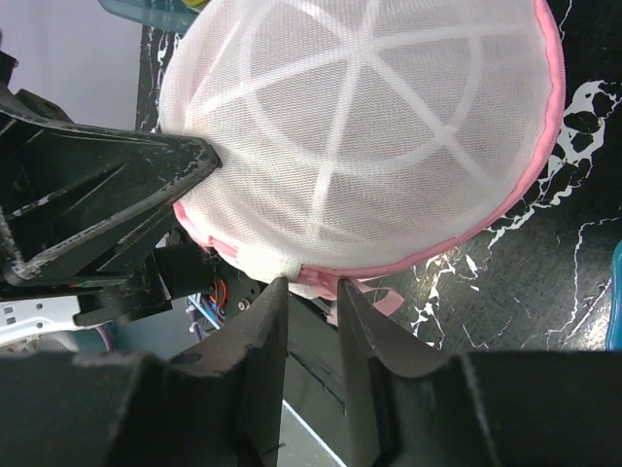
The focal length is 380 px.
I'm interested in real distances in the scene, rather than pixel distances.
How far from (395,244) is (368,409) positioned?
92 mm

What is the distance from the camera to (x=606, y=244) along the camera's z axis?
0.679 feet

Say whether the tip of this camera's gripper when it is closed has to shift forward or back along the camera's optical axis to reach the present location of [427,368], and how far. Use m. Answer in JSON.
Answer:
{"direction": "back", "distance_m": 0.085}

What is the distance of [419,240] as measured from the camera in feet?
0.50

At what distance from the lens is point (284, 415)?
421 millimetres

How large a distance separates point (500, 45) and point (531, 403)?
0.15m

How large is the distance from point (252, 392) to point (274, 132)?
0.09m

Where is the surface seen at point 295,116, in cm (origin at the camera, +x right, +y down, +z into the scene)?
(-0.7, -4.2, 13.2)

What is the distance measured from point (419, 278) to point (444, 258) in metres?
0.03

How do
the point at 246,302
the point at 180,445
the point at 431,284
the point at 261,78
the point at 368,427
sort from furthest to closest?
the point at 246,302, the point at 431,284, the point at 261,78, the point at 368,427, the point at 180,445

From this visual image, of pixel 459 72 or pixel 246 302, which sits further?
pixel 246 302

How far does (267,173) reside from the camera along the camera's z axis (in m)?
0.14

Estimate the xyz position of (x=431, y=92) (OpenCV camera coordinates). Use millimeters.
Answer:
(41, -51, 135)

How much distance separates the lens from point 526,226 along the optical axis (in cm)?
23.2

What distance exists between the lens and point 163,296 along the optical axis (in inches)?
15.12

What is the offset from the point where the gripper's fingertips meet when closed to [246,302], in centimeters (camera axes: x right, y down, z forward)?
(-7.5, 5.3, 27.7)

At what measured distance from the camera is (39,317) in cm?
35.7

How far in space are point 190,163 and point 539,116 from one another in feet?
0.44

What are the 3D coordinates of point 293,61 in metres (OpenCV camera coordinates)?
(-0.008, -0.062, 0.133)

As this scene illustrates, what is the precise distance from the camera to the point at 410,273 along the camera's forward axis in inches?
11.49

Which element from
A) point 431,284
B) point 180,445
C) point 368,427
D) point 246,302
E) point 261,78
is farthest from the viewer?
point 246,302

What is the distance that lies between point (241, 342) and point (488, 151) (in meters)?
0.12

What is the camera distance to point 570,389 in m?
0.03

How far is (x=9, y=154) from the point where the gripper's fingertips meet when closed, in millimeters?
132

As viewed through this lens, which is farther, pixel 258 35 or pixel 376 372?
pixel 258 35

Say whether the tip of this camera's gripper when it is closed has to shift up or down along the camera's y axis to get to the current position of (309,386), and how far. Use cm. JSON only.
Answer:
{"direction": "down", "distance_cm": 13.1}

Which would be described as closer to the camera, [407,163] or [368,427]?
[368,427]
